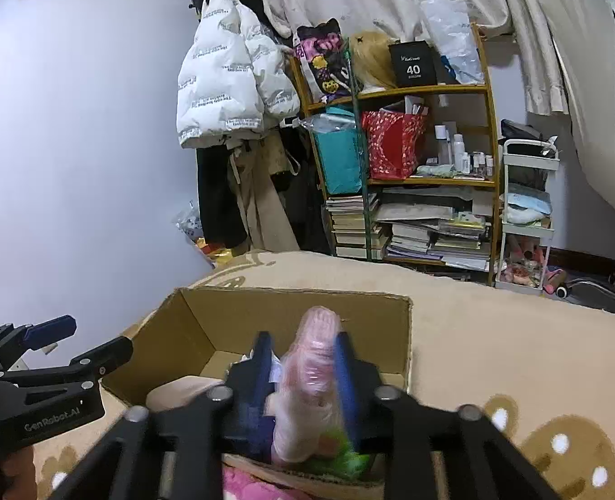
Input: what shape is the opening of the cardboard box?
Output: it's roughly rectangular.
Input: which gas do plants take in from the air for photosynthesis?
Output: carbon dioxide
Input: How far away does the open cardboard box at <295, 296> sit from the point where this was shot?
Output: approximately 9.5 in
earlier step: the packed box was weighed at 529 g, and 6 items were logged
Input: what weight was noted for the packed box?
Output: 529 g
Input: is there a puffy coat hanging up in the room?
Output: yes, there is
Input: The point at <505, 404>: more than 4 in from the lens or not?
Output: yes
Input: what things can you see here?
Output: a cardboard box, gripper, bed, shelves, clothes, bags, books and bottles
